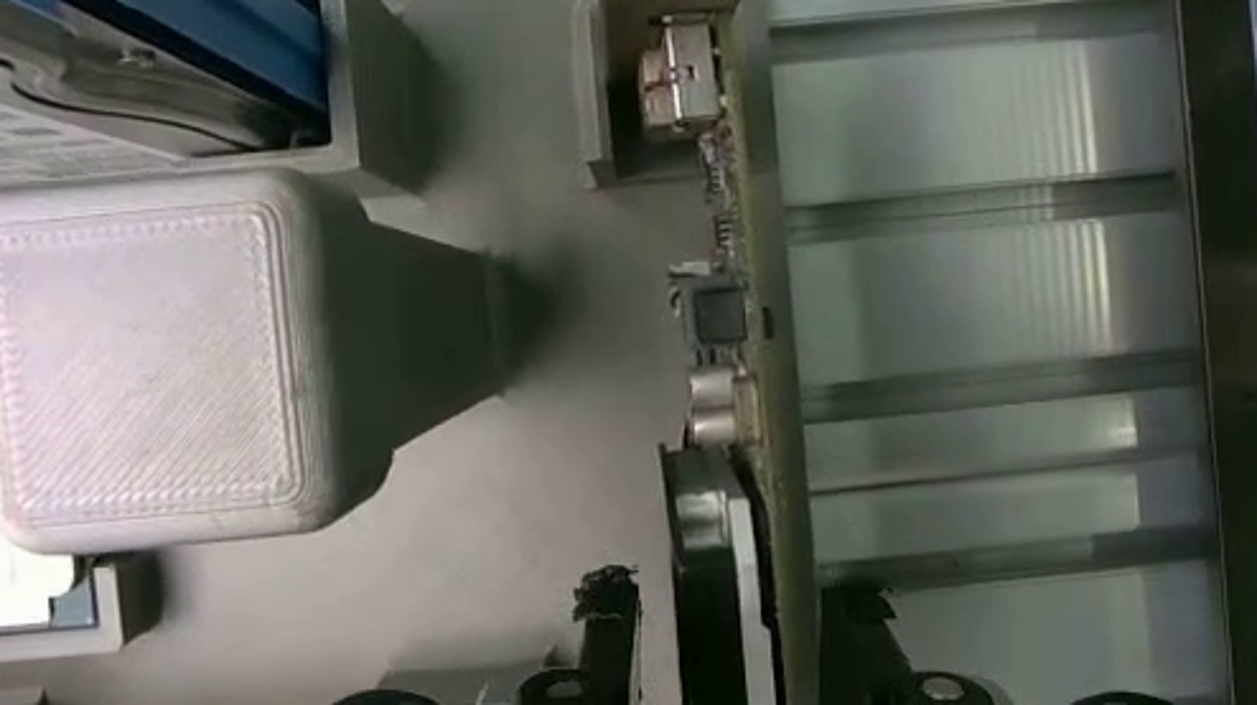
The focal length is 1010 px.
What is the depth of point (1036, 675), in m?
0.223
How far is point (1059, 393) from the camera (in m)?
0.221
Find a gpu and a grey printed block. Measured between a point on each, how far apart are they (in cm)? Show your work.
Gpu: at (744, 456), depth ~ 14.8 cm
Grey printed block: at (146, 355), depth ~ 7.5 cm
Gap in the image plane ~ 5.3 cm
Depth gap = 14.8 - 7.5 = 7.3 cm
Total distance = sqrt(gap in the image plane**2 + depth gap**2) = sqrt(5.3**2 + 7.3**2) = 9.0 cm
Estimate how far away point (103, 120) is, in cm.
14.1
